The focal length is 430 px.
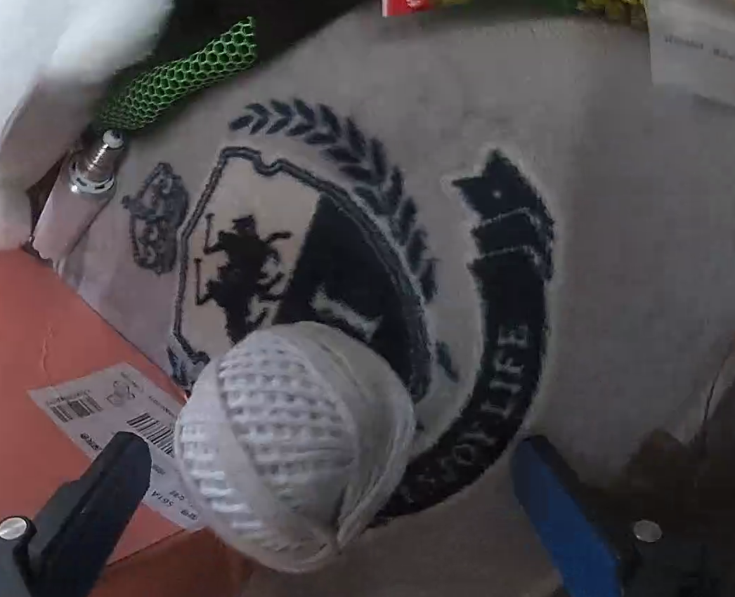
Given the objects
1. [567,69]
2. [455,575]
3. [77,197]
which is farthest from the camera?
[77,197]

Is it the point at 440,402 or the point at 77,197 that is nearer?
the point at 440,402

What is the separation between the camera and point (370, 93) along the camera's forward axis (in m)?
0.11

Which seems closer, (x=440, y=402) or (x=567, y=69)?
(x=567, y=69)

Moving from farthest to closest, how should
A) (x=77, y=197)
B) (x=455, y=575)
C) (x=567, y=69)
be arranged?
(x=77, y=197), (x=455, y=575), (x=567, y=69)

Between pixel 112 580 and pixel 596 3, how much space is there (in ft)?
0.61

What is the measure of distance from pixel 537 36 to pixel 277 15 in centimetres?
7.9

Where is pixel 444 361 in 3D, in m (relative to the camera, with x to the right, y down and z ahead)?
(0.019, 0.016, 0.108)

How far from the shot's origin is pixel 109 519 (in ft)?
0.24

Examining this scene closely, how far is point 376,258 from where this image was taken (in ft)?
0.38

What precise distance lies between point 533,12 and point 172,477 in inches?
6.76

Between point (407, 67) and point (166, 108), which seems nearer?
point (407, 67)

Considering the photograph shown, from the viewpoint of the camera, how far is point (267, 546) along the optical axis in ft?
0.27

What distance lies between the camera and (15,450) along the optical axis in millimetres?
97

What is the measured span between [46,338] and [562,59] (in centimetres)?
21.4

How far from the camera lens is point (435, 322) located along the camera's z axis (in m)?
0.11

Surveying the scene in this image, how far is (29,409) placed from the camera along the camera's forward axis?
0.12m

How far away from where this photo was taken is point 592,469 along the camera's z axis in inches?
3.55

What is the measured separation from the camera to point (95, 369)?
0.497ft

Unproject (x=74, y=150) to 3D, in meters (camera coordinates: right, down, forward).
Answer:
(-0.139, -0.073, 0.166)

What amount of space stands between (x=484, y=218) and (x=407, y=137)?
29 millimetres

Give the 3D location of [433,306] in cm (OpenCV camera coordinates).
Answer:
(1.7, 0.2, 10.8)

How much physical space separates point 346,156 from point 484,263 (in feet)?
0.16
